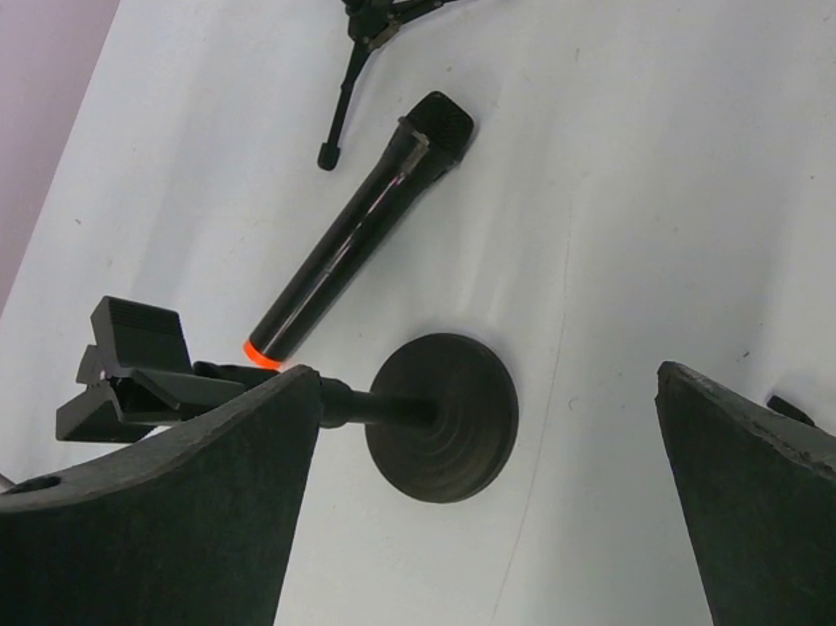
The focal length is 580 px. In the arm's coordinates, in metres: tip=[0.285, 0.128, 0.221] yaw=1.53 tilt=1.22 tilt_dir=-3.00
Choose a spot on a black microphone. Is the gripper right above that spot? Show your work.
Black microphone: pixel (428, 145)
Where the gripper would land: (648, 431)
Error right in the image: about -0.123 m
Error up in the image: about 0.191 m
Image right, in the arm's axes = (cos(yaw), sin(yaw)) = (cos(1.53), sin(1.53)) = (0.041, 0.999)
Image up, in the arm's axes = (-sin(yaw), cos(yaw)) = (-0.999, 0.041)
Move = error right * image right + error up * image up = -0.123 * (0.041, 0.999) + 0.191 * (-0.999, 0.041) = (-0.196, -0.115) m
New position = tip + move = (0.285, 0.128) + (-0.196, -0.115) = (0.089, 0.013) m
Length of the move = sqrt((-0.196)^2 + (-0.115)^2) = 0.227 m
Lined up (within 0.02 m)? 0.227 >= 0.02, so no
